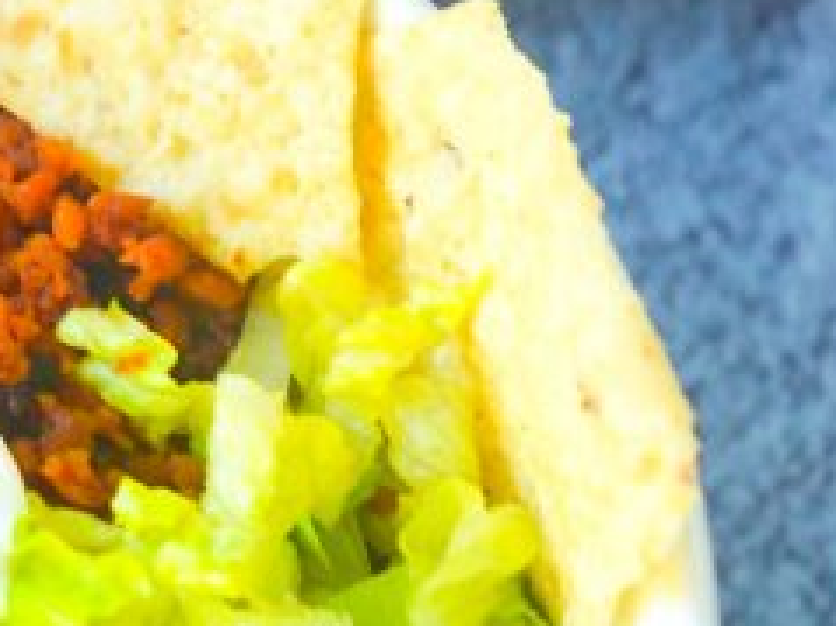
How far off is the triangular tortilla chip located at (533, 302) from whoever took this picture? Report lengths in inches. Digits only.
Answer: 16.9
